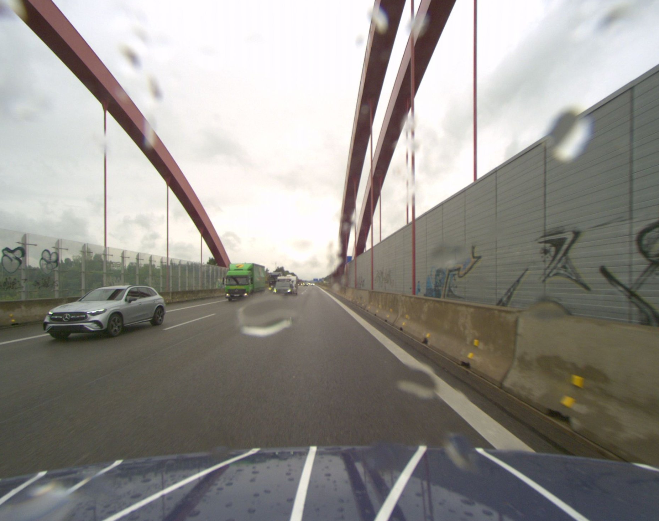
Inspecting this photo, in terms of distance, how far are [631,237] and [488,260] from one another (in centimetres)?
432

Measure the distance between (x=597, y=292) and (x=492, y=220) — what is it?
408cm

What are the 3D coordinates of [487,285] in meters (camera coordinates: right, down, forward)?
(4.71, 0.79, 9.96)

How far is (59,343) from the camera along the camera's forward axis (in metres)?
9.24

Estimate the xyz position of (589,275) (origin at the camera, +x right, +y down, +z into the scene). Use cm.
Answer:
(480, 30, 625)

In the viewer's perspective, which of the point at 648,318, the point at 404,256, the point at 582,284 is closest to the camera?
the point at 648,318

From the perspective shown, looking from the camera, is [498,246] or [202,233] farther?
[202,233]

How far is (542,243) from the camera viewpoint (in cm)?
760

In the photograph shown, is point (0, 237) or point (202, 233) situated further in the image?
point (202, 233)

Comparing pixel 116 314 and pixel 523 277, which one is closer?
pixel 523 277

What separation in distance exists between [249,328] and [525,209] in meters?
9.18

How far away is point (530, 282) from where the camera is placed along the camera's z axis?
8.01m

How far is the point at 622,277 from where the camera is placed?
5665 millimetres

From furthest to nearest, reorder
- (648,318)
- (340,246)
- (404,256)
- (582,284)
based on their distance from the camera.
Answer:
(340,246), (404,256), (582,284), (648,318)

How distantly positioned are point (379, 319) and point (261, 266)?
84.6ft

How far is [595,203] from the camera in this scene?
6291mm

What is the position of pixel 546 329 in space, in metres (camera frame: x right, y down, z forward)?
(4.89, 1.58, 7.51)

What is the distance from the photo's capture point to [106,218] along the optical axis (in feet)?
74.8

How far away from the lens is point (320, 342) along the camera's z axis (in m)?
8.82

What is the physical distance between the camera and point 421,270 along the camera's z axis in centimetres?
1618

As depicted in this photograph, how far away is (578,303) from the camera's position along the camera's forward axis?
6.59m

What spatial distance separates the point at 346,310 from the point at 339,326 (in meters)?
5.93

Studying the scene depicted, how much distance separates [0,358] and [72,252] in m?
12.1
